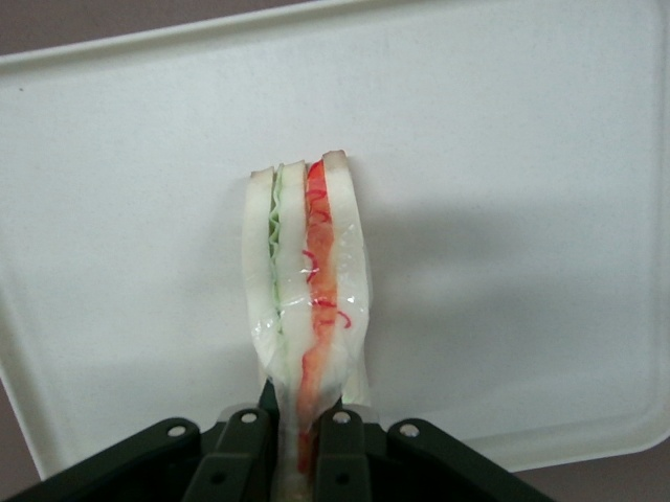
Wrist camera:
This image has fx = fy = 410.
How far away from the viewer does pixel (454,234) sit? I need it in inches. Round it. 9in
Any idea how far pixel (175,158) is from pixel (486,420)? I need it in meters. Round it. 0.23m
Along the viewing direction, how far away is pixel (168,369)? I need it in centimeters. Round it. 23cm
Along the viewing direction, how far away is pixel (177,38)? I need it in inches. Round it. 8in
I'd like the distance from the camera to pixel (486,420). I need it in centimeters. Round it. 24cm
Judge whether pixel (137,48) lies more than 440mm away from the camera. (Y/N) N
